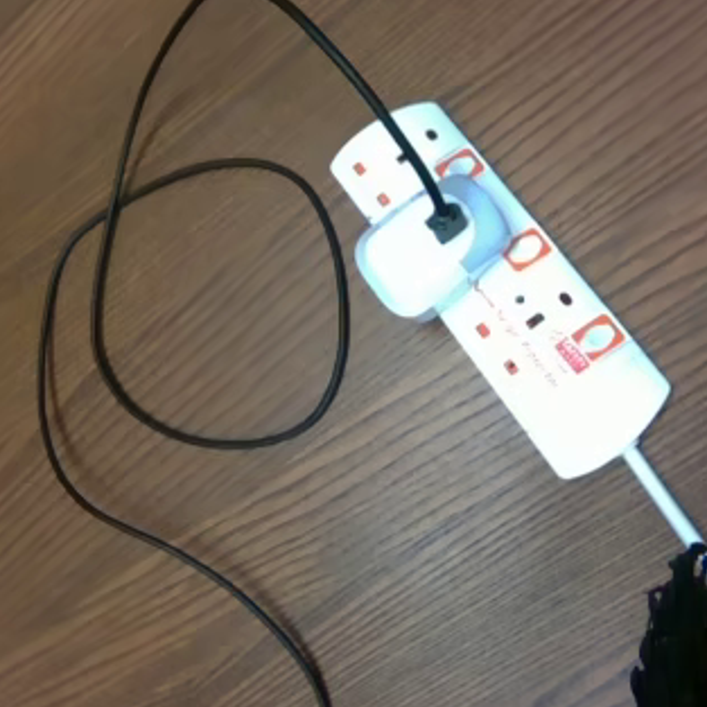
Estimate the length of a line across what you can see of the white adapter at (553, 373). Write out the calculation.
Physical size ~ 25.9 cm
Edge pixels: (355, 136), (692, 540)
Apparent size = sqrt((692 - 355)**2 + (540 - 136)**2) = 526 px
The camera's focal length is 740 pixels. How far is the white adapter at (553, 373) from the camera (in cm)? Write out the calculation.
Distance = focal length * physical size / apparent size = 740 * 25.9 / 526 = 36.4 cm
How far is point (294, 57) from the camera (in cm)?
43.8
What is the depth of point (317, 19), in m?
0.43
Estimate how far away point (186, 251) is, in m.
0.45
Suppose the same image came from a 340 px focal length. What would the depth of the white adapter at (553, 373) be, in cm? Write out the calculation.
Distance = focal length * physical size / apparent size = 340 * 25.9 / 526 = 16.7 cm
